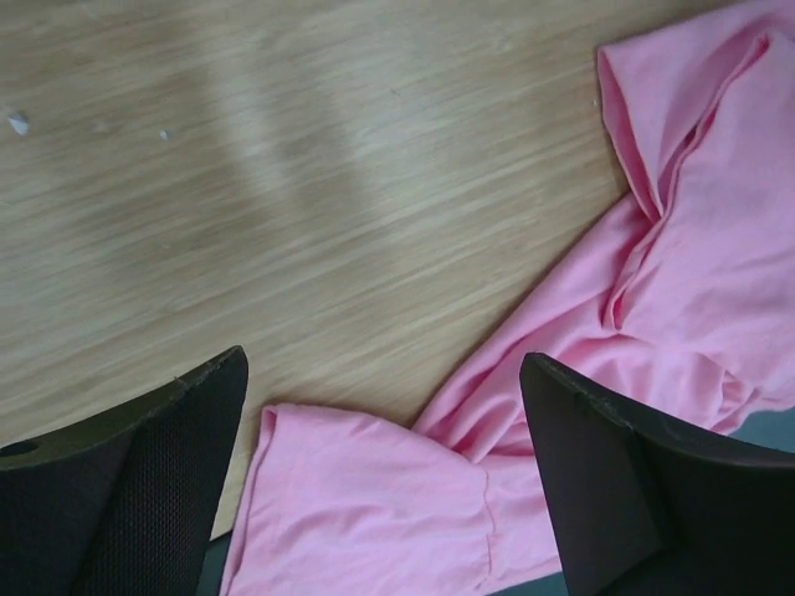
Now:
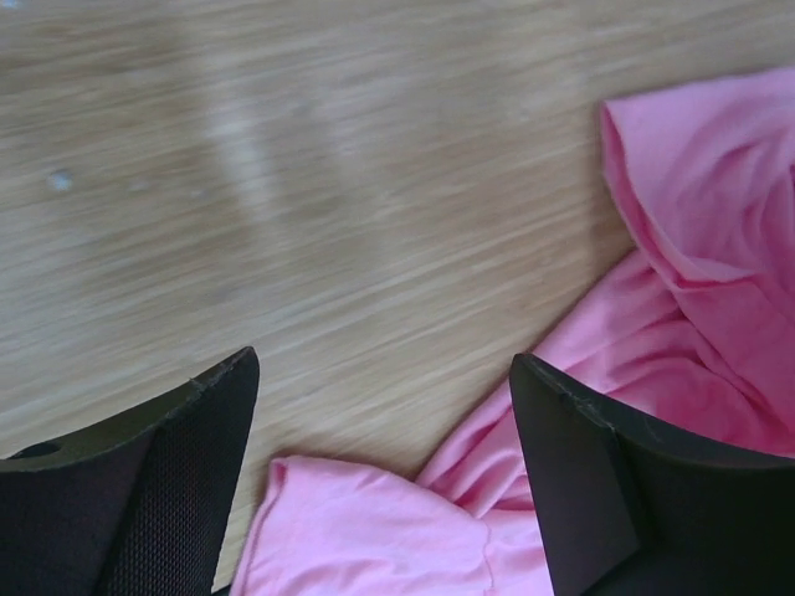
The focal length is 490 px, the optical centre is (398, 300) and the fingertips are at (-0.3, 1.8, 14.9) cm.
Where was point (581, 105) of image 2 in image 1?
[574, 28]
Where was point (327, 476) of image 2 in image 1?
[318, 422]
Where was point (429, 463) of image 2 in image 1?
[425, 410]
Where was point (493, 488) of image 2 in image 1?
[491, 433]
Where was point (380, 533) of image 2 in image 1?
[377, 479]
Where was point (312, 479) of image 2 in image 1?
[303, 426]
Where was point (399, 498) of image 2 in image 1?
[394, 444]
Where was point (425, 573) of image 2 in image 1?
[425, 517]
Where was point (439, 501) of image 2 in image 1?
[435, 446]
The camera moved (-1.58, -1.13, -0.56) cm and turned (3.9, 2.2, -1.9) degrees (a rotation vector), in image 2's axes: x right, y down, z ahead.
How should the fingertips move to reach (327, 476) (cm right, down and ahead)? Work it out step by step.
Match in image 1: (318, 422)
Lens distortion: small
With the camera's turn undone = (318, 422) rotated by (-3.9, -2.2, 1.9) degrees = (292, 456)
Disparity in x = 292 - 327 = -35 px
Pixels from centre = 292 - 398 = -106 px
Depth = (focal length × move right - pixels from centre × move ahead) / disparity = (490 × (-1.58) - (-106) × (-0.56)) / (-35) = (-774.2 - 59.36) / (-35) = -833.56 / (-35) = 23.8 cm
Right of the camera = (x - centre x) × depth / focal length = (327 - 398) × 23.8 / 490 = -3.4 cm
Down from the camera = (y - centre y) × depth / focal length = (476 - 300) × 23.8 / 490 = 8.5 cm
Offset = (right, down, depth) - fingertips = (-3.4, 8.5, 23.8) - (-0.3, 1.8, 14.9) = (-3.1, 6.7, 8.9) cm
Between the fingers? no
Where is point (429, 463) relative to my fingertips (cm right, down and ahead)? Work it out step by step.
Match in image 1: (425, 410)
Lens distortion: small
With the camera's turn undone = (425, 410) rotated by (-3.9, -2.2, 1.9) degrees = (402, 446)
Disparity in x = 402 - 429 = -27 px
Pixels from centre = 402 - 398 = 4 px
Depth = (focal length × move right - pixels from centre × move ahead) / disparity = (490 × (-1.58) - 4 × (-0.56)) / (-27) = (-774.2 - (-2.24)) / (-27) = -771.96 / (-27) = 28.6 cm
Right of the camera = (x - centre x) × depth / focal length = (429 - 398) × 28.6 / 490 = 1.8 cm
Down from the camera = (y - centre y) × depth / focal length = (463 - 300) × 28.6 / 490 = 9.5 cm
Offset = (right, down, depth) - fingertips = (1.8, 9.5, 28.6) - (-0.3, 1.8, 14.9) = (2.1, 7.7, 13.7) cm
Between the fingers? no
